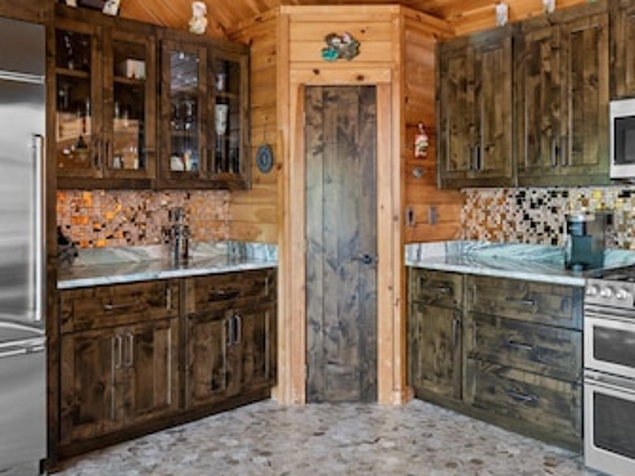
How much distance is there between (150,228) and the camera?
4.09 meters

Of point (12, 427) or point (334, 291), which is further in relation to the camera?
point (334, 291)

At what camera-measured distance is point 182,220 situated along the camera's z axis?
13.7 ft

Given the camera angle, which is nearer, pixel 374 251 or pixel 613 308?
pixel 613 308

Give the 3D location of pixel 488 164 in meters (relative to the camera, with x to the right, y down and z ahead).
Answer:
(1.09, -0.47, 3.60)

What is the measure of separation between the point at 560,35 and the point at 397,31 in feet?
3.36

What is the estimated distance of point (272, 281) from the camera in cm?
398

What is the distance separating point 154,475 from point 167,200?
1862 mm

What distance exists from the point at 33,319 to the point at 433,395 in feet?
7.64

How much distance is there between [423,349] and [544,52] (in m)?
1.99

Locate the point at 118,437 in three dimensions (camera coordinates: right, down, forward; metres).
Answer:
(-1.06, 1.07, 3.36)

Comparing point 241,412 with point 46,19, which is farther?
point 241,412

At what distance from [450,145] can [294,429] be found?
2044mm

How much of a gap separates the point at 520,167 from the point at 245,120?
193cm

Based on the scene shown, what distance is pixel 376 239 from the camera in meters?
3.81

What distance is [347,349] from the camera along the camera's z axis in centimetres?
390

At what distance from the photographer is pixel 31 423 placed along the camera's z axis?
294 cm

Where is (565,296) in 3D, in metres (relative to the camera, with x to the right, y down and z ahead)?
(1.29, 0.30, 2.95)

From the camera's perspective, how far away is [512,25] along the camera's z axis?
3393 mm

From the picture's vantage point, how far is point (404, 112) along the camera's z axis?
147 inches

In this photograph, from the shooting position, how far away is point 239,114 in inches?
164
